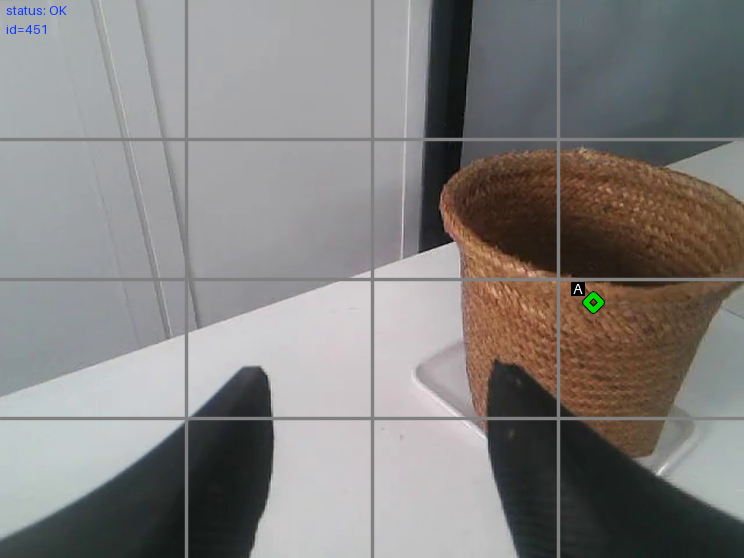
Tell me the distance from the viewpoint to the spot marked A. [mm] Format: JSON {"answer_mm": 411}
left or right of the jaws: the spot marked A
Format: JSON {"answer": "right"}
